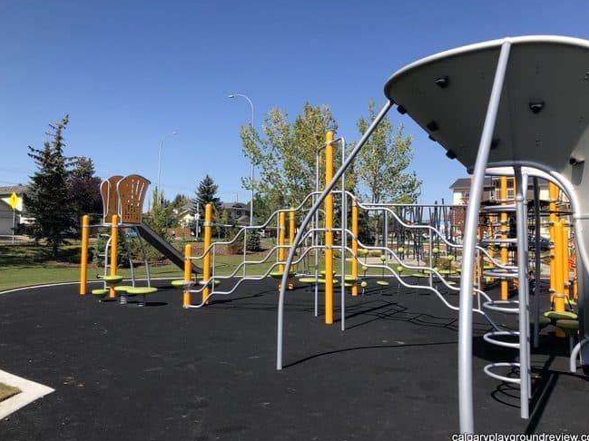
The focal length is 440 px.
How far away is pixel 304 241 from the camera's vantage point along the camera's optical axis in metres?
13.7

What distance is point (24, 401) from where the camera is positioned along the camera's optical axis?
3817 mm

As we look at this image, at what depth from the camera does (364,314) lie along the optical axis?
845cm

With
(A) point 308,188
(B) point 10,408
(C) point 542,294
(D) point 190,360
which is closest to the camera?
(B) point 10,408

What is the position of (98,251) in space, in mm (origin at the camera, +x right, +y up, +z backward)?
(-8407, -1343, -19216)

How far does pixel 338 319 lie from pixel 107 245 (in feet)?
18.6

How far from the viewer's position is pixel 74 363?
16.6 feet

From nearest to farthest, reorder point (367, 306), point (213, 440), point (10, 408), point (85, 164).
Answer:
point (213, 440)
point (10, 408)
point (367, 306)
point (85, 164)

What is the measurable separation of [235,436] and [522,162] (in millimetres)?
3234

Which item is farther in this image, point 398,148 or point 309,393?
point 398,148

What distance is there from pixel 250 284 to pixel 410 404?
33.3 ft

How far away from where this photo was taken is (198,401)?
384cm

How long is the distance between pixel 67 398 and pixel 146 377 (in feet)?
2.58

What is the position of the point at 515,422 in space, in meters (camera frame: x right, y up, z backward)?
(1.70, -1.55, -3.40)

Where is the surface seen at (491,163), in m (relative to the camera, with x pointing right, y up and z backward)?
(1.80, 0.52, -4.03)

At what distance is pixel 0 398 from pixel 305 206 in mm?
16988

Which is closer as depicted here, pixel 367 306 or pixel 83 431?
pixel 83 431

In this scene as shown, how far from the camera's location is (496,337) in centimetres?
641

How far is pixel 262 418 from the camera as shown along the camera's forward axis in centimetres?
346

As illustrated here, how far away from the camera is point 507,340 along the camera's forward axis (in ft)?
21.5

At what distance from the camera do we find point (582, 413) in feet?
11.7

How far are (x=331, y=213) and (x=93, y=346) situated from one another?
3.96 metres

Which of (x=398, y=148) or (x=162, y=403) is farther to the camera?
(x=398, y=148)
